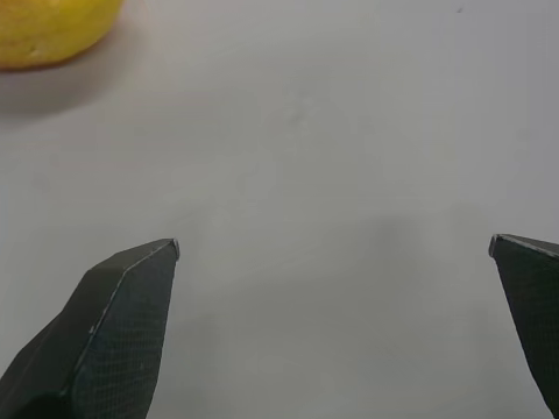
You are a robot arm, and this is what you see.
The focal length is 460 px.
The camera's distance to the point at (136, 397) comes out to 7.4 cm.
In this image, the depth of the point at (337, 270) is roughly 12.1 cm.
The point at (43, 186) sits 14.0 cm from the camera.
